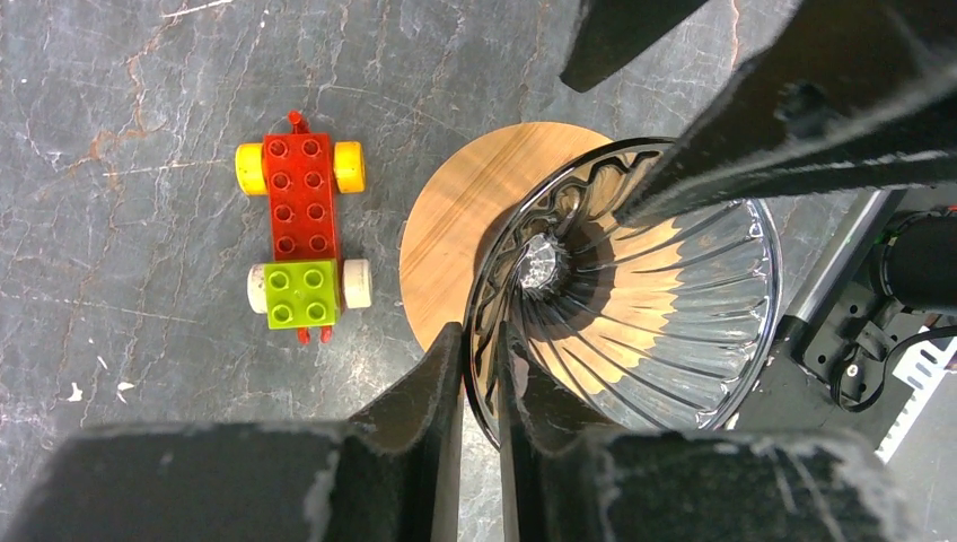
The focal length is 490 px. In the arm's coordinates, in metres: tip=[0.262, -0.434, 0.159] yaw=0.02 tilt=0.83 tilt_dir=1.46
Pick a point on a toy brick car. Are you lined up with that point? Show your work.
Toy brick car: at (300, 288)
Spot straight below the gripper: (463, 310)
Error right in the image ≈ -0.074 m
Error up in the image ≈ 0.006 m
Image right, in the arm's axes = (cos(yaw), sin(yaw)) = (cos(0.02), sin(0.02)) = (1.000, 0.020)
Image up, in the arm's axes = (-sin(yaw), cos(yaw)) = (-0.020, 1.000)
Move = error right × image right + error up × image up = -0.074 × (1.000, 0.020) + 0.006 × (-0.020, 1.000) = (-0.074, 0.005) m
Goal = tip + move = (0.262, -0.434) + (-0.074, 0.005) = (0.188, -0.429) m
Distance to move = √((-0.074)² + 0.005²) = 0.074 m
Lined up (within 0.02 m)? 0.074 ≥ 0.02, so no
